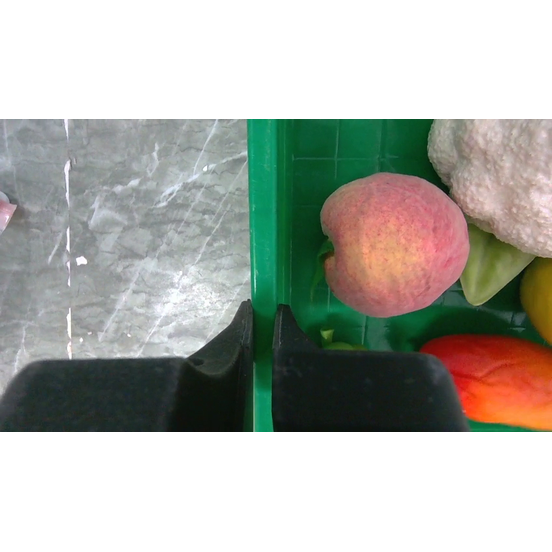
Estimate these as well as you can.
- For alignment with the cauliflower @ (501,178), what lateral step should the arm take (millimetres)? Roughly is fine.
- Measured sideways from the fingers, the position of the cauliflower @ (501,178) is 100 millimetres right.
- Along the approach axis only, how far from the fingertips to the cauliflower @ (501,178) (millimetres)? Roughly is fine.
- In the pointing direction, the distance still to close between the jaws and the cauliflower @ (501,178) is 26 millimetres.
